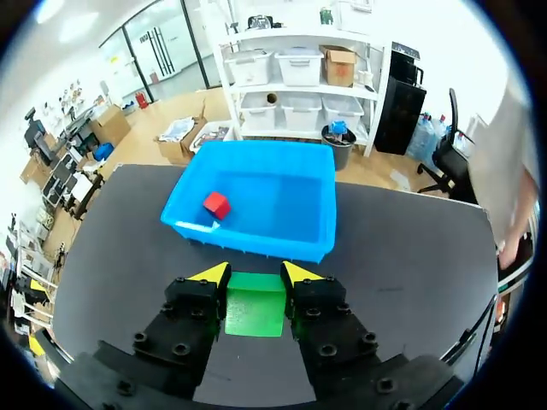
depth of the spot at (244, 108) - 1.283m
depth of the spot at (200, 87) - 2.772m
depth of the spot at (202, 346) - 0.047m
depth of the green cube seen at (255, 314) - 0.086m
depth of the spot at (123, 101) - 2.906m
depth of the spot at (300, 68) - 0.866m
